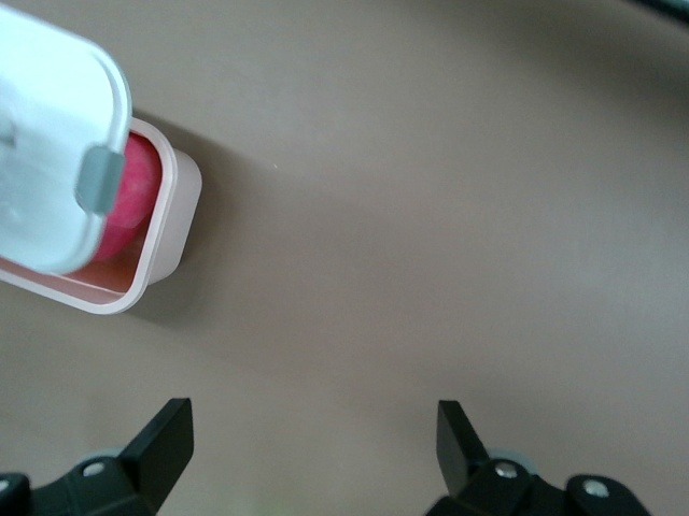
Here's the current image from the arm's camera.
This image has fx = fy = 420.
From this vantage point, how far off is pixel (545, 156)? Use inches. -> Somewhere near 21.2 inches.
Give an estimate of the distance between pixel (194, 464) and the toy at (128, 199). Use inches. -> Roughly 17.2 inches.
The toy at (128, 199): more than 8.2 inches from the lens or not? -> yep
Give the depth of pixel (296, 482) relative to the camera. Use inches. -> I'd say 25.0 inches.
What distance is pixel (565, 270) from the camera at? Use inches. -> Close to 21.9 inches.
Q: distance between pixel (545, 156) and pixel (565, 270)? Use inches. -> I get 6.1 inches.
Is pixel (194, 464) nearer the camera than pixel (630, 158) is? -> nope
